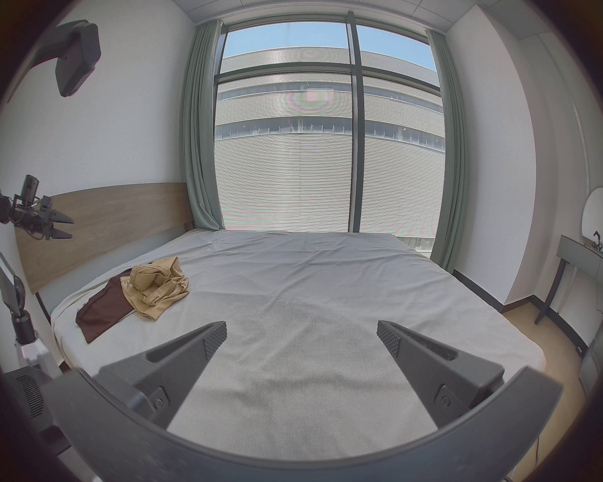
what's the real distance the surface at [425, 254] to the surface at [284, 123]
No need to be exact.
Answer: 1.9 m
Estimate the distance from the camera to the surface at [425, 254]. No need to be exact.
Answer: 1.5 m
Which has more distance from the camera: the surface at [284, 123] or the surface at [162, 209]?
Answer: the surface at [284, 123]
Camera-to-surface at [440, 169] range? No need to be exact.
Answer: 1.2 m
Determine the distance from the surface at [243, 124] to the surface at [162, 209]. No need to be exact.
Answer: 1.1 m
